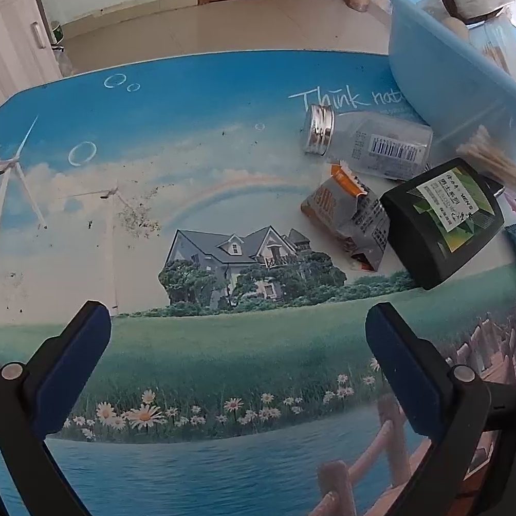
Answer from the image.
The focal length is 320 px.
Need depth of the crumpled snack wrapper from the camera. Answer in metres.
0.138 m
How far is the green label at (x=446, y=220) from the crumpled snack wrapper at (x=348, y=220) in metres?
0.069 m
width check, the crumpled snack wrapper vs 0.07 m: is it wider
No
